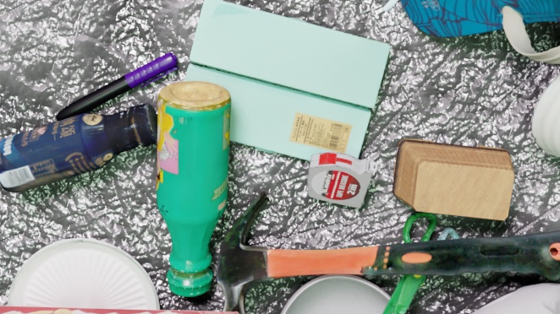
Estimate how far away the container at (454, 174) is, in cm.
74.6
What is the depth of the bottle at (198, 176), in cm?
74.3
